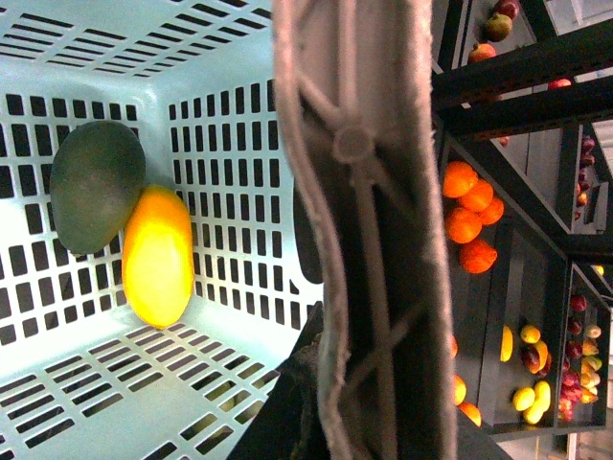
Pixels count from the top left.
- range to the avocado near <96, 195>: 240 mm
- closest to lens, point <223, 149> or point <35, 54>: point <35, 54>
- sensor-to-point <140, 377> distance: 269 mm
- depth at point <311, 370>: 78 mm
